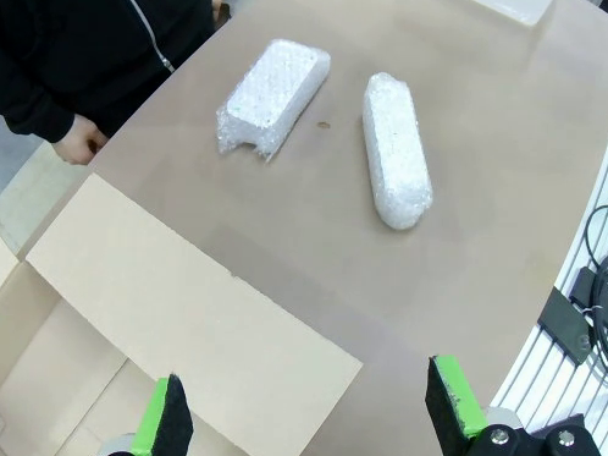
Out of the cardboard box @ (187,308) and the spot at (27,169), the one further from the camera is the spot at (27,169).
The range from the camera to the spot at (40,149) is 163.6 cm.
Seen from the camera, the spot at (385,154) lies at a depth of 46.4 cm.
The spot at (71,451) sits 42.4 cm from the camera.
From the lens, the spot at (145,275) is about 39.4 cm away.
The spot at (50,303) appears at a camera distance of 47.6 cm.
As the crow flies, the cardboard box @ (187,308) to the spot at (27,169) is 166.2 cm.
In camera coordinates, the spot at (112,120) has a depth of 71.1 cm.
